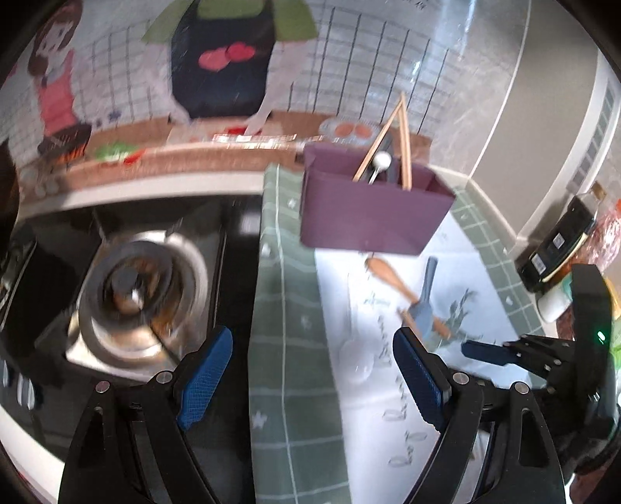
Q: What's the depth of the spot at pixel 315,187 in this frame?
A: The spot at pixel 315,187 sits about 23.3 centimetres away.
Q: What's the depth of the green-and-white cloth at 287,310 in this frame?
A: The green-and-white cloth at 287,310 sits about 22.6 centimetres away.
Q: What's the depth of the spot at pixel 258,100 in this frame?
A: The spot at pixel 258,100 sits about 30.9 centimetres away.
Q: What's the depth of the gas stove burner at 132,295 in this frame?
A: The gas stove burner at 132,295 sits about 18.7 centimetres away.
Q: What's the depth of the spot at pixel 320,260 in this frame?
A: The spot at pixel 320,260 sits about 29.3 centimetres away.
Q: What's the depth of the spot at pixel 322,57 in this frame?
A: The spot at pixel 322,57 sits about 26.1 centimetres away.
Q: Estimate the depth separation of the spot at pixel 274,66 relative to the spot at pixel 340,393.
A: It's 7.5 centimetres farther away.
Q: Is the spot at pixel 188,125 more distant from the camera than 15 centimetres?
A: yes
